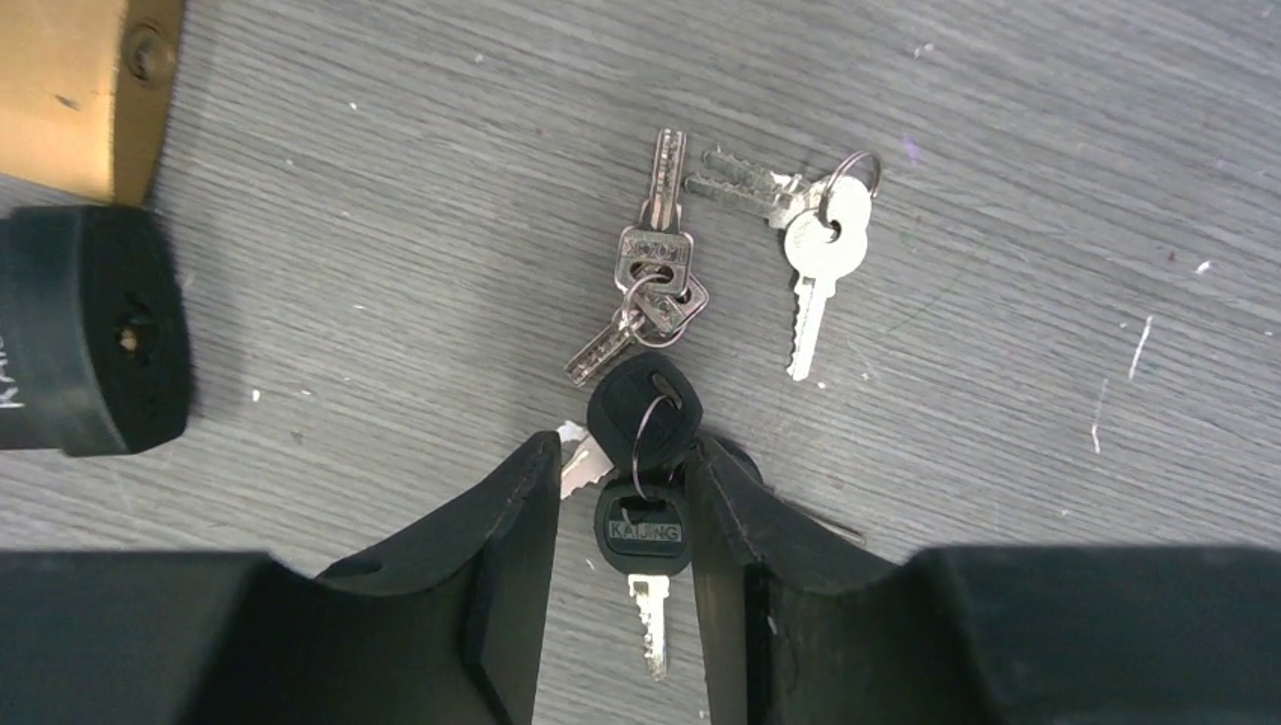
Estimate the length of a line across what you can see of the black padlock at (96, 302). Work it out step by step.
True size ≈ 5.5 cm
Endpoints: (96, 207), (96, 455)
Size in the image = 455 − 207 = 248 px
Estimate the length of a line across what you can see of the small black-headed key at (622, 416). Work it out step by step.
True size ≈ 2.5 cm
Endpoints: (611, 372), (637, 470)
Size in the image = √((637 − 611)² + (470 − 372)²) = 101 px
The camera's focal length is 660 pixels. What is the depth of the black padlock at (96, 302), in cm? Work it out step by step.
Distance from the camera = focal length × true size / size in the image = 660 × 5.5 / 248 = 14.6 cm
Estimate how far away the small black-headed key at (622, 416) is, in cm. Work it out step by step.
Distance from the camera = focal length × true size / size in the image = 660 × 2.5 / 101 = 16.3 cm
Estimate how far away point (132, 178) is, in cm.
15.1
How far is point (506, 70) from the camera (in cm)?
15.7
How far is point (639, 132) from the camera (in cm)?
16.0
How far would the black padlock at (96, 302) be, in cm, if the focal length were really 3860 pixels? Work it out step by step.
Distance from the camera = focal length × true size / size in the image = 3860 × 5.5 / 248 = 85.6 cm
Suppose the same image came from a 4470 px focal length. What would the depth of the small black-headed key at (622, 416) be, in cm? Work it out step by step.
Distance from the camera = focal length × true size / size in the image = 4470 × 2.5 / 101 = 110.6 cm
